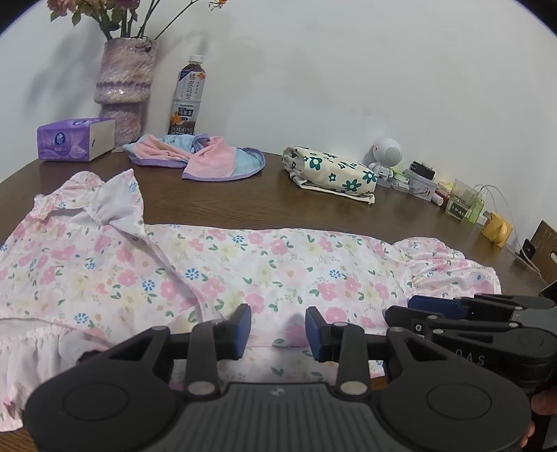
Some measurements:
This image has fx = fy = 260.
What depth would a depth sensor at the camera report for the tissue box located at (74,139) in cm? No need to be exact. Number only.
30
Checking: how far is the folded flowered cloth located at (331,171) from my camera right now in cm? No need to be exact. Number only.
43
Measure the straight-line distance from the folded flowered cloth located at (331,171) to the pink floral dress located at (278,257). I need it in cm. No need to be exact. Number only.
27
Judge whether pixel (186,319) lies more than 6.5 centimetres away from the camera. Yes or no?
Yes.
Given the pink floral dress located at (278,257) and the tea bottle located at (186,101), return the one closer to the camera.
pink floral dress
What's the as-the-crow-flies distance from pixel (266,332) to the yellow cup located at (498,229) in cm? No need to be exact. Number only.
77
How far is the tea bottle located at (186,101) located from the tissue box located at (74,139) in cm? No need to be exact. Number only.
25
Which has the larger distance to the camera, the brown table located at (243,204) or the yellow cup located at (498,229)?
yellow cup
